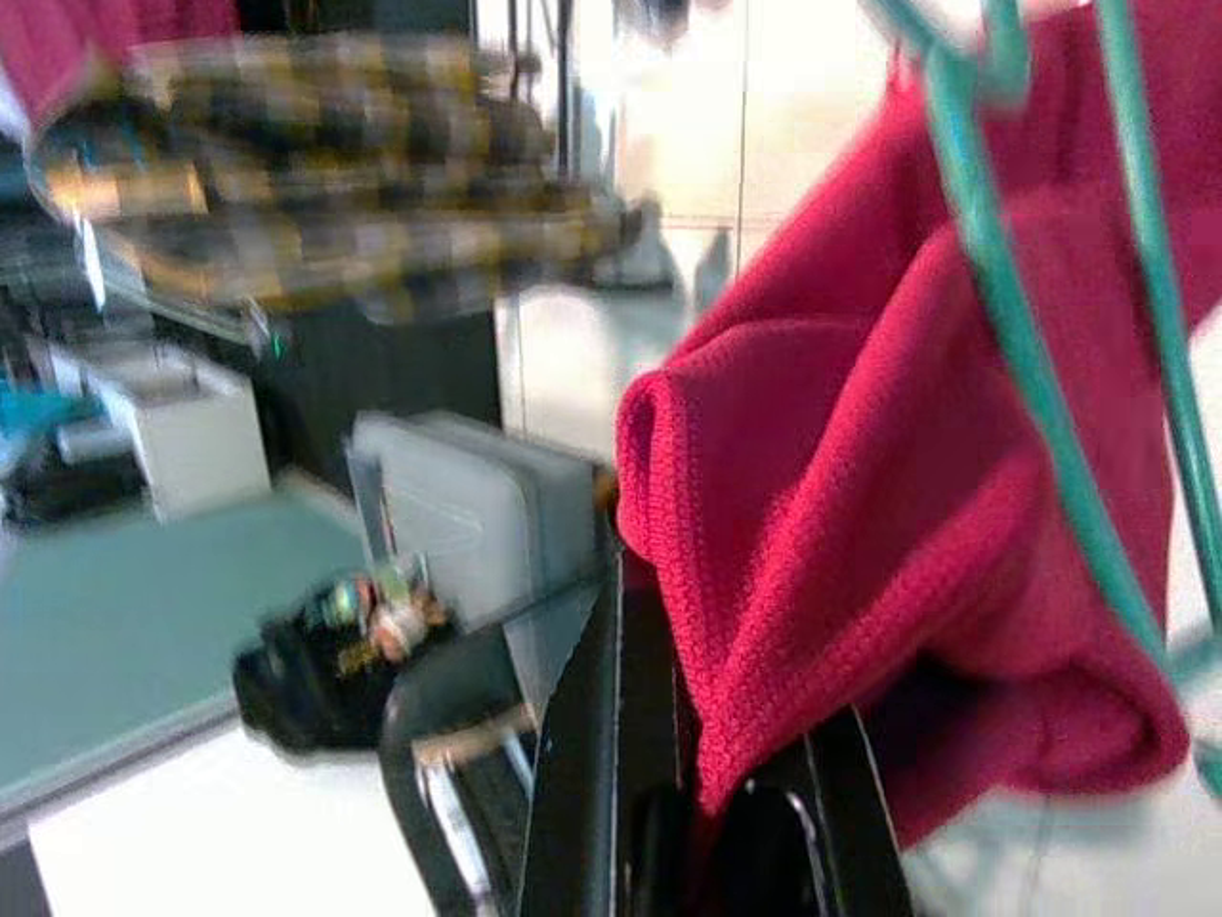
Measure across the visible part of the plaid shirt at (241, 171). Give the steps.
Physical size ≈ 71.9 cm
Endpoints: (31, 162), (586, 187)
Size in the image = √((586 - 31)² + (187 - 162)²) = 556 px
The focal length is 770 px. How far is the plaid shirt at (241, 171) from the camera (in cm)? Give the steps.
Distance from the camera = focal length · physical size / size in the image = 770 · 71.9 / 556 = 99.6 cm
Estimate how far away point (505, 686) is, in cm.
90.8
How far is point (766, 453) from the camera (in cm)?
7.5
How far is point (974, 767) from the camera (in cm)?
8.6
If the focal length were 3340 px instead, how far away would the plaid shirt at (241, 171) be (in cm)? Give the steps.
Distance from the camera = focal length · physical size / size in the image = 3340 · 71.9 / 556 = 431.9 cm
